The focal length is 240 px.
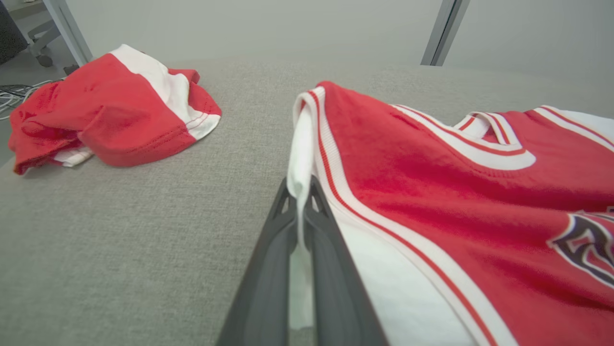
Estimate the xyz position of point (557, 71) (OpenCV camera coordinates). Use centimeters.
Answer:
(71.3, -27.3, 62.3)

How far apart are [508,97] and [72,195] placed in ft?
1.514

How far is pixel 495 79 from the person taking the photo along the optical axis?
323 millimetres

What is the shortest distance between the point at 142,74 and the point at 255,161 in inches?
6.78

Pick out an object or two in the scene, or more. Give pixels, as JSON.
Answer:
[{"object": "white cloth", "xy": [298, 178]}]

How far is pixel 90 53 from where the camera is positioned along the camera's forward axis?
66.8 centimetres

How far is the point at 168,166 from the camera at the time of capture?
0.630 ft

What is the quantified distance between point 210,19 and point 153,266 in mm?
655

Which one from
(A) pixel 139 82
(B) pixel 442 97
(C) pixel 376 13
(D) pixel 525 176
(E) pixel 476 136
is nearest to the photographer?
(D) pixel 525 176

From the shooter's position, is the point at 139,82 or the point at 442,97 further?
the point at 442,97

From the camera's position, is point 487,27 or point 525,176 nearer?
point 525,176

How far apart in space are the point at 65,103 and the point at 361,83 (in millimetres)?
338

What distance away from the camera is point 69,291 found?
13.0 cm

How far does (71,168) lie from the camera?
0.633 ft

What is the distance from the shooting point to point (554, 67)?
61.5 centimetres

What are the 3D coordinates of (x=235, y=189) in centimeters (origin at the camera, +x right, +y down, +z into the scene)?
(-5.3, 1.6, 17.6)

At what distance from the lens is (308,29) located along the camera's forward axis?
59.9cm

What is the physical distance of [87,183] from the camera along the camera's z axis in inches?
7.12
